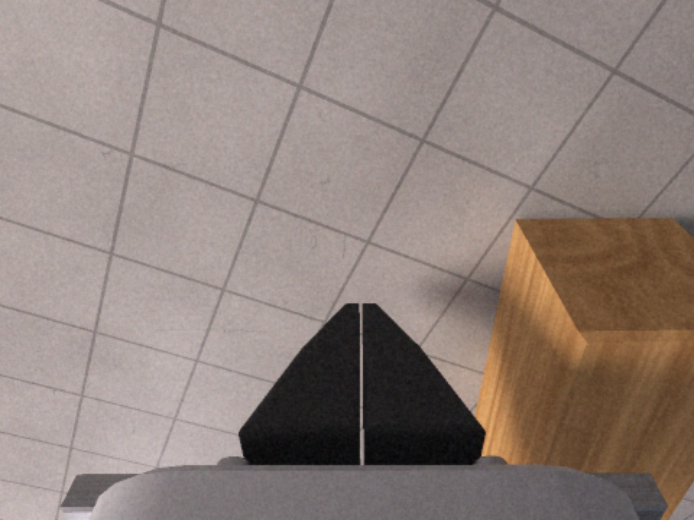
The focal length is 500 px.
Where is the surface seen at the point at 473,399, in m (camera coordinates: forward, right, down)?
(0.151, 0.038, 0.042)

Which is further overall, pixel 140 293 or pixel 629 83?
pixel 140 293

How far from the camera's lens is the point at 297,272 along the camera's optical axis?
0.124 meters

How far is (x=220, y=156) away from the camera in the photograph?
10.7 cm

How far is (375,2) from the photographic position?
9.0 centimetres

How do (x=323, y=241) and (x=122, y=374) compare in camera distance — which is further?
(x=122, y=374)

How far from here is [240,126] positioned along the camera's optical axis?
0.103 meters

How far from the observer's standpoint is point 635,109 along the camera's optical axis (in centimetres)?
10.1

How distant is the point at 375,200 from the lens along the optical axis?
0.370 feet

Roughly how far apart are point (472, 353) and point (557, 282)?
0.051 m

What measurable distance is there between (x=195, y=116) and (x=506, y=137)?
0.212 ft

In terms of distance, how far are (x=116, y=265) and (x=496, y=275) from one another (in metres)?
0.094

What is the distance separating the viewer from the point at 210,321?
0.437ft

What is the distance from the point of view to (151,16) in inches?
3.61

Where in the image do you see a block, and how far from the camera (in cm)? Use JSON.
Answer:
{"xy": [620, 350], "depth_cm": 8.3}

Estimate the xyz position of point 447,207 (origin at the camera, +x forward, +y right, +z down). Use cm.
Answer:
(11.4, 2.3, -1.2)

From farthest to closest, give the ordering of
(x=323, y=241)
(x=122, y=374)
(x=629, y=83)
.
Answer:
1. (x=122, y=374)
2. (x=323, y=241)
3. (x=629, y=83)
